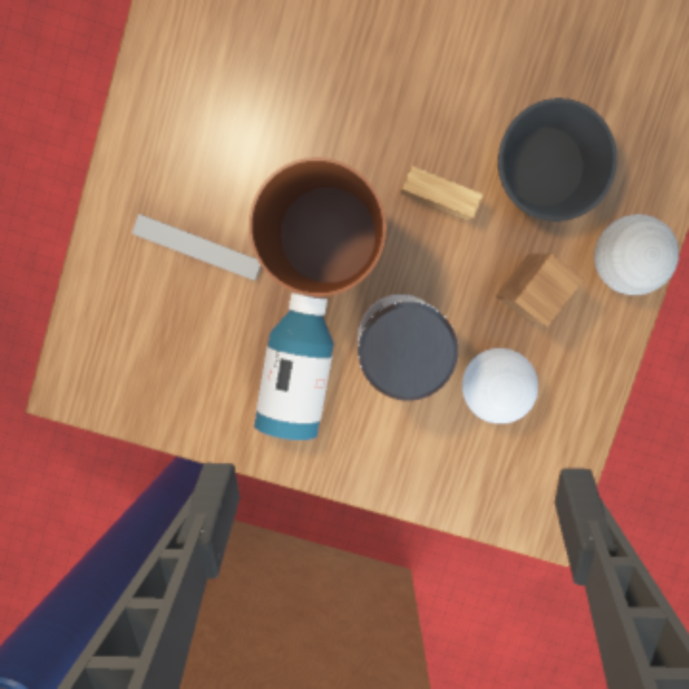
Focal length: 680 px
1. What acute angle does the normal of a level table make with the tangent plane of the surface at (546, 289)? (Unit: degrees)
90°
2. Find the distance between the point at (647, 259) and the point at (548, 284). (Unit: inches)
3.4 inches
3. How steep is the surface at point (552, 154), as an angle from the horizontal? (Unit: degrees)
0°
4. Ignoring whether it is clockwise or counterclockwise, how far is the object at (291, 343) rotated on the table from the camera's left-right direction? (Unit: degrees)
80°
